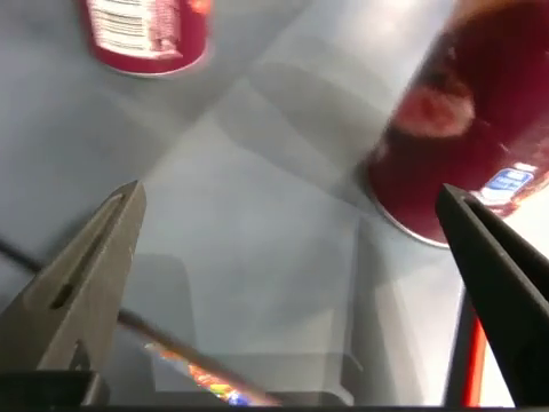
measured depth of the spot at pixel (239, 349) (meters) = 0.12
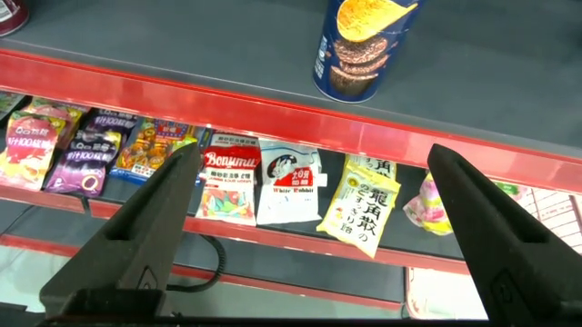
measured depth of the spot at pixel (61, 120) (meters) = 0.67
